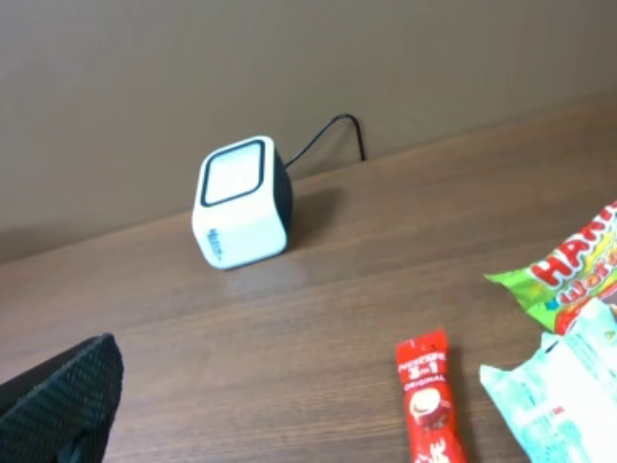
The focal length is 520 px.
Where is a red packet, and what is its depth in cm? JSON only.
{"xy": [420, 351], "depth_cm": 32.6}
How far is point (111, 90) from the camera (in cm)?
64.3
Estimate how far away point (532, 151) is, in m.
0.530
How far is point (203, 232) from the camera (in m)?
0.515
